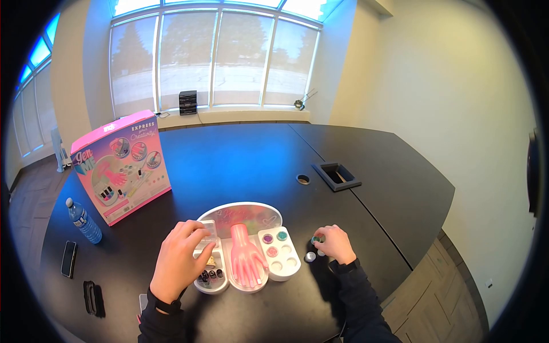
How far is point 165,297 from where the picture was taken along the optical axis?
0.189 metres

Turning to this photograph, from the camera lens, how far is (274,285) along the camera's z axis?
0.408m

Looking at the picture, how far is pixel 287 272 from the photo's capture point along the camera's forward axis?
409 millimetres

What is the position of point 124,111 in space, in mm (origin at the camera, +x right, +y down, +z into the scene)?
(-2284, -939, 1872)

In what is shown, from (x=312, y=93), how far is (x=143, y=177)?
9.459ft

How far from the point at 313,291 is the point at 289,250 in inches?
5.65

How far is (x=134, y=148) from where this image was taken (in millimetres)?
408

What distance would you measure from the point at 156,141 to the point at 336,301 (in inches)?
28.49

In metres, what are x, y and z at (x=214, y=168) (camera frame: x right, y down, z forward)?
(-0.269, -0.017, 0.786)

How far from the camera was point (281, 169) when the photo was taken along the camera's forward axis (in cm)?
82.1

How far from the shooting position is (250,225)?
19.98 inches

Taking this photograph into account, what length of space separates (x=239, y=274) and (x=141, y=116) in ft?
1.658

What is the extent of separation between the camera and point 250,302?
1.173ft

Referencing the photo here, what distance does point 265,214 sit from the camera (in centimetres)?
52.6

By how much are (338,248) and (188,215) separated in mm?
495

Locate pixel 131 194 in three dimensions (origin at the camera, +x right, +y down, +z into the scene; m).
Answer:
(-0.474, 0.072, 0.446)

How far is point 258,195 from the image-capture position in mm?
656
